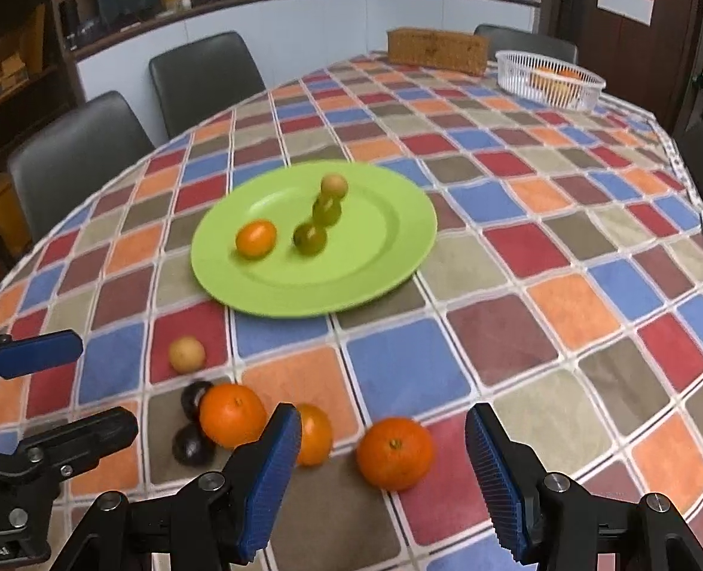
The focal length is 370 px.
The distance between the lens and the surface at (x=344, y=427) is 8.3in.
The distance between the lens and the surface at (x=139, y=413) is 8.7in.
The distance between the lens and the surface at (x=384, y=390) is 8.8in.
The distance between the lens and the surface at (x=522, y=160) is 17.1in.
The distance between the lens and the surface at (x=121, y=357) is 10.1in.
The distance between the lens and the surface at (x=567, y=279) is 11.1in.
